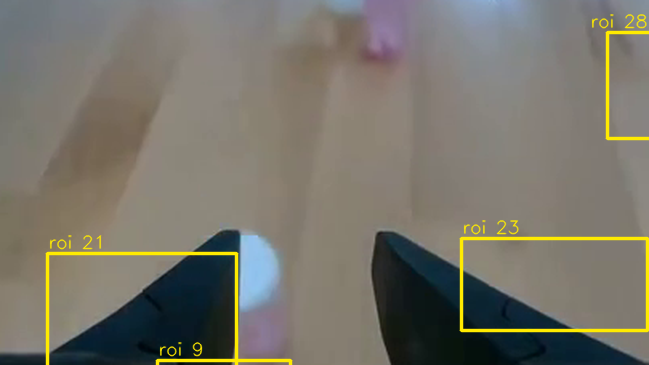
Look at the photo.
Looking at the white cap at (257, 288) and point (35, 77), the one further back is point (35, 77).
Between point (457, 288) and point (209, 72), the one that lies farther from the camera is point (209, 72).
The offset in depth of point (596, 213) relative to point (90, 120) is -4.0 centimetres.
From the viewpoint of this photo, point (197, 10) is 33.4 centimetres away.
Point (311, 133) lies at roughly 27.1 centimetres from the camera.
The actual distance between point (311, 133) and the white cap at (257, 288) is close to 12.8 centimetres.
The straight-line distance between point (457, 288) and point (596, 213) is 18.9 centimetres.
